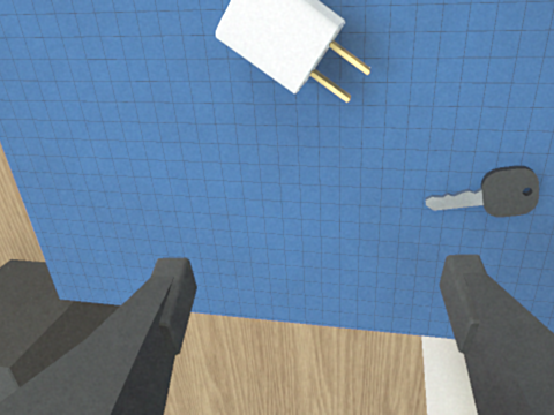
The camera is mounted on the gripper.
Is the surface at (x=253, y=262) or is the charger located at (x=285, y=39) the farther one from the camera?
surface at (x=253, y=262)

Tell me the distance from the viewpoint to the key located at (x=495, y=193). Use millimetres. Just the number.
182

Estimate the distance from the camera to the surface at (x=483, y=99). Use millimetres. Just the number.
170

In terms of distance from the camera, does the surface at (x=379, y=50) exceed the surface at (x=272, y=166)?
no

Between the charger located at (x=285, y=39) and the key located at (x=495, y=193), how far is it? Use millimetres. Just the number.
109

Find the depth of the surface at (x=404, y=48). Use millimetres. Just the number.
168

